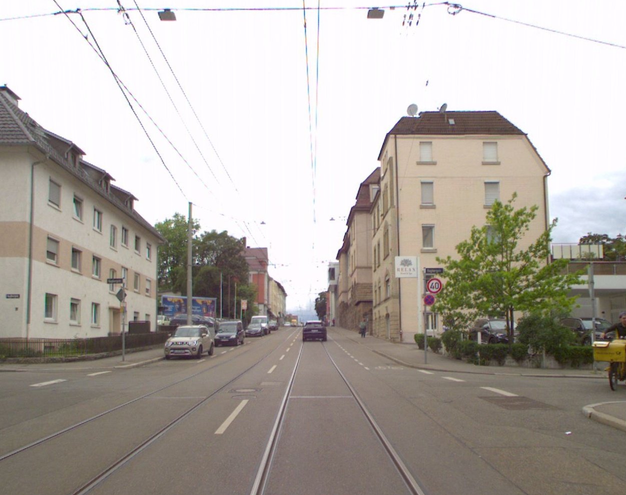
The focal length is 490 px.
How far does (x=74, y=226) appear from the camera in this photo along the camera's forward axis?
27.0m

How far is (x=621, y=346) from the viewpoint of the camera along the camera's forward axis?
10.5 meters

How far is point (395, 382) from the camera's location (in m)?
12.2

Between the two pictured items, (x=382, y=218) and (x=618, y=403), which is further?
(x=382, y=218)

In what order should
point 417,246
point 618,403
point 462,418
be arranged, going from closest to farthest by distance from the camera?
1. point 462,418
2. point 618,403
3. point 417,246

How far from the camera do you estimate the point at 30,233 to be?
22.6 meters

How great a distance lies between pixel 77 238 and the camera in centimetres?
2735

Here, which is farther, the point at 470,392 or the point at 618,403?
the point at 470,392

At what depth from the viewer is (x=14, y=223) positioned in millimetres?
22233

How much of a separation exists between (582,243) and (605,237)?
75.5 feet

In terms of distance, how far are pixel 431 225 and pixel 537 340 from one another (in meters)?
19.0

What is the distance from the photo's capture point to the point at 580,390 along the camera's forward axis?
34.3ft

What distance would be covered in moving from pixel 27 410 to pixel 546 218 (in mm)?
35810

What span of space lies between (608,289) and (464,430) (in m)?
25.9

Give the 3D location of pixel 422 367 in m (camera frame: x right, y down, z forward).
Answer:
(3.87, 4.24, 16.87)

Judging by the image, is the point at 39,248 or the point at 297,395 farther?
the point at 39,248

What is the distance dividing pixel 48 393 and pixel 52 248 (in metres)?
16.4

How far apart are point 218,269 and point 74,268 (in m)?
42.3

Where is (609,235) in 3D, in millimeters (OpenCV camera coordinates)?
(32008, -1040, 53708)

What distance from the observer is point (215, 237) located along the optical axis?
239 feet

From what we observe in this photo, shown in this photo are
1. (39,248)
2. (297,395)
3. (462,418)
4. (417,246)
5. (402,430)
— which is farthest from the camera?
(417,246)

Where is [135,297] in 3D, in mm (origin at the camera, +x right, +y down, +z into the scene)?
(-13227, 3700, 35668)

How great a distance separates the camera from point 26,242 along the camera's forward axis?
876 inches
